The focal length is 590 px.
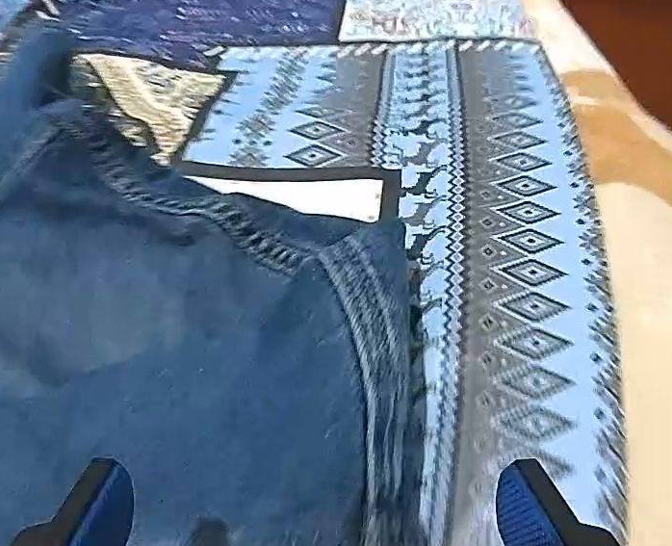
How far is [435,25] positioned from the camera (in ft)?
1.151

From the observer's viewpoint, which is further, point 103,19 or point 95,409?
point 103,19

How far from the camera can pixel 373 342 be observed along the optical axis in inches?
6.54

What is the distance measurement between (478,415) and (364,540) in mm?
55

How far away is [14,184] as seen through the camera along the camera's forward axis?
21.3cm

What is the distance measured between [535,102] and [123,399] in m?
0.219

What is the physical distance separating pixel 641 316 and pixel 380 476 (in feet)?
0.356

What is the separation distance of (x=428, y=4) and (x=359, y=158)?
19.4cm

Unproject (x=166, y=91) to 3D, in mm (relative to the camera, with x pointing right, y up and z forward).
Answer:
(-89, 97, 297)

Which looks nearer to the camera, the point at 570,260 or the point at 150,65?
the point at 570,260

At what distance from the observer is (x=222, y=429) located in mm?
167

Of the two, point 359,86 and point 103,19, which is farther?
point 103,19

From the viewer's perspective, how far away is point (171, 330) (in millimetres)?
194

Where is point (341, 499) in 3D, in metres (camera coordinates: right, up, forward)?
(0.002, -0.060, 0.149)

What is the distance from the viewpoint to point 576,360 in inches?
7.08

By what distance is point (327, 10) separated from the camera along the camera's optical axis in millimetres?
376

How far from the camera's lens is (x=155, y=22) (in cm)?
36.3

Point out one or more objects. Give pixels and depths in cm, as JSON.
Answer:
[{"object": "denim jacket", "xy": [58, 415], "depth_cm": 17.7}]
